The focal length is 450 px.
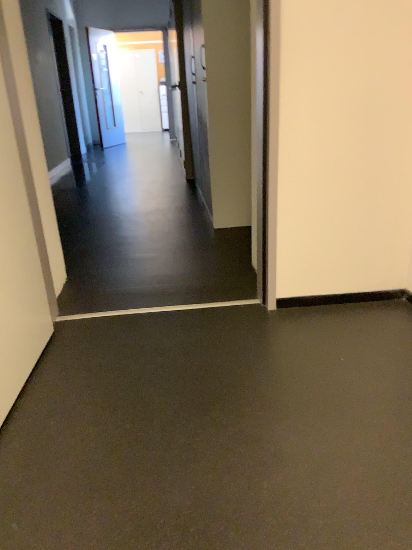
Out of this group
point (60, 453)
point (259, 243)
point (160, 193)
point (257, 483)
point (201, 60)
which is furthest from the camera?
point (160, 193)

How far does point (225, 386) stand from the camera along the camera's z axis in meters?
1.45

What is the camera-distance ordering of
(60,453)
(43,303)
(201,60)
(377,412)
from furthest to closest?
(201,60) → (43,303) → (377,412) → (60,453)

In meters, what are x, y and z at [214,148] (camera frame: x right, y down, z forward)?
(0.06, -0.79, 2.97)

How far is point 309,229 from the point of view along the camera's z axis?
1850mm

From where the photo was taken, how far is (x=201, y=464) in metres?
1.16

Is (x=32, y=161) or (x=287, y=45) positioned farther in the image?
(x=32, y=161)

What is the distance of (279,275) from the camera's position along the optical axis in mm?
1911

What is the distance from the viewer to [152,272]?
2404 millimetres

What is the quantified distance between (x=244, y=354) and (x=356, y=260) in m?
0.67

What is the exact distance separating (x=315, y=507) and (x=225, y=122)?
2.42 metres

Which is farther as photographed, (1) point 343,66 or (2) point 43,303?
(2) point 43,303

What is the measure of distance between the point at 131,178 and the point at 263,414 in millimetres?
4027

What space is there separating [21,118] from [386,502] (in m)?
1.61

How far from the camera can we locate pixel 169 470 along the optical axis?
3.75 feet

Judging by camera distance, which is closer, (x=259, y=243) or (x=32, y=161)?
(x=32, y=161)

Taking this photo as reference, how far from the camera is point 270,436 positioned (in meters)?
1.23

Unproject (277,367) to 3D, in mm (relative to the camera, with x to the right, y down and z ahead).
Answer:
(242, 332, 1537)

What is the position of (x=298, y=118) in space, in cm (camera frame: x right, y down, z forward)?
(35, -56, 169)

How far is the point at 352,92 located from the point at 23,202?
1.24 meters

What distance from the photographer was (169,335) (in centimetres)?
178

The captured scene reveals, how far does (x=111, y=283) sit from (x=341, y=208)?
3.82 ft

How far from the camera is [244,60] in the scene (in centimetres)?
284
